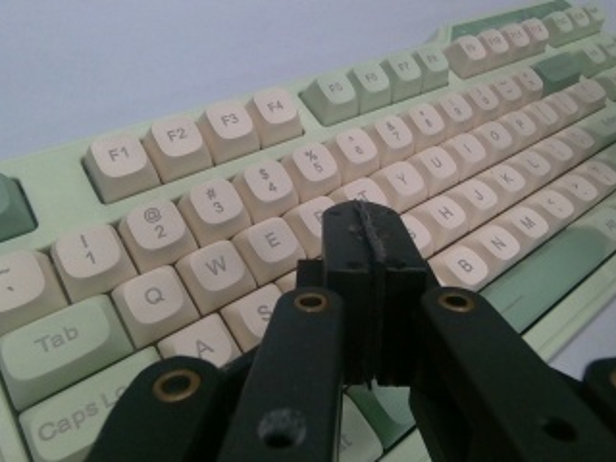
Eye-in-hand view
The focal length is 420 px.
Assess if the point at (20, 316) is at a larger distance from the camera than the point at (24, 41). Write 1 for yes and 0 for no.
0

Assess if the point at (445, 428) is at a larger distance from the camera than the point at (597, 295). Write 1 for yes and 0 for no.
0

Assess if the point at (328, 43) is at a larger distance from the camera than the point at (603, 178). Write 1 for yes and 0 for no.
1

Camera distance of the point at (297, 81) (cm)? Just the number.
17.0

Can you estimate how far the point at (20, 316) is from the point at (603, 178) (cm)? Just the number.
21.6

